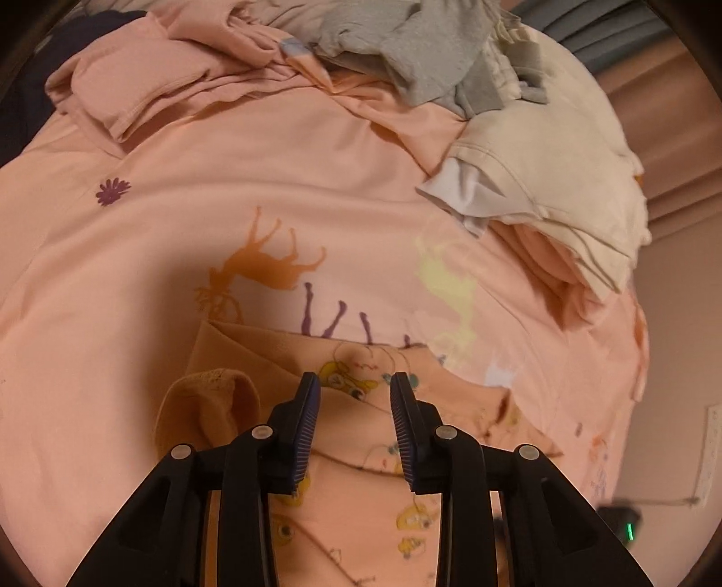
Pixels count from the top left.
is the camera less than 60mm away from the soft duck-print shirt at (361, 474)
If it isn't there, say "unknown".
Answer:
No.
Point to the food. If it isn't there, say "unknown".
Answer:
unknown
